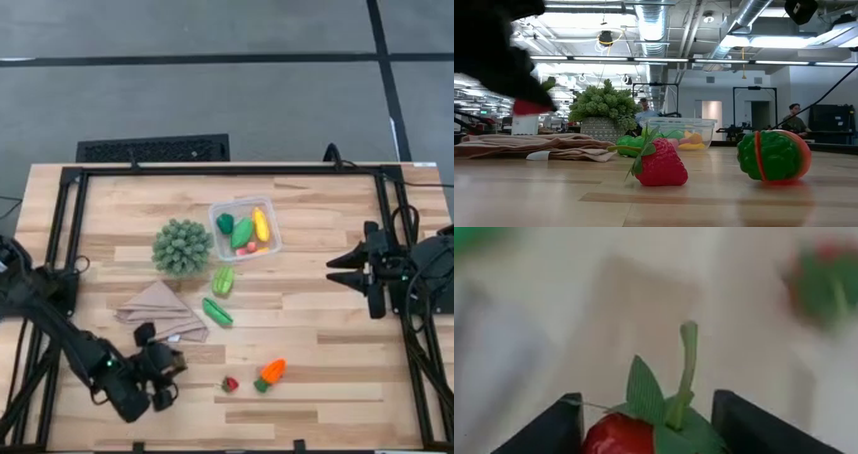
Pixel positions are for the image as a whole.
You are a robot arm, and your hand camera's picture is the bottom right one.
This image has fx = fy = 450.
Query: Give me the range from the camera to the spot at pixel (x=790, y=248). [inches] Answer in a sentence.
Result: The estimated depth of the spot at pixel (x=790, y=248) from the camera is 8.7 in.
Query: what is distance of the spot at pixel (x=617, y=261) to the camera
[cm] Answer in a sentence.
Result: The z-distance from the camera to the spot at pixel (x=617, y=261) is 20.6 cm.
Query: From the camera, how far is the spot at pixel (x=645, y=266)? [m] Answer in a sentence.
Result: The camera is separated from the spot at pixel (x=645, y=266) by 0.206 m.
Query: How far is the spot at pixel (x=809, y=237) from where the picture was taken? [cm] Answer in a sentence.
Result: Seen from the camera, the spot at pixel (x=809, y=237) lies at a depth of 22.7 cm.
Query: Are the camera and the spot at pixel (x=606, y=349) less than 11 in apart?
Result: Yep.
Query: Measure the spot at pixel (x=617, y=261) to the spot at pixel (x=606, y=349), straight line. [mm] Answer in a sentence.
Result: The spot at pixel (x=606, y=349) lies at a distance from the spot at pixel (x=617, y=261) of about 46 mm.
